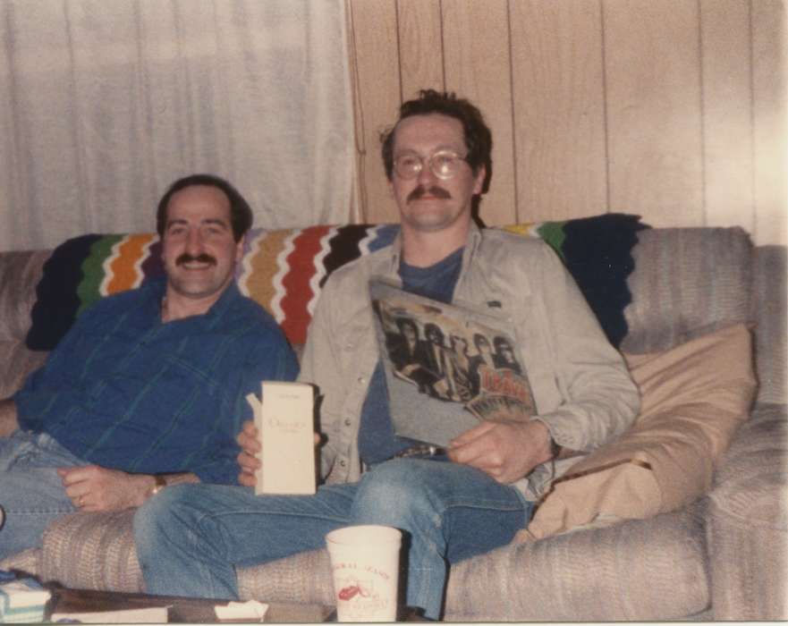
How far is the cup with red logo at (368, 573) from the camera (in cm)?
106.6
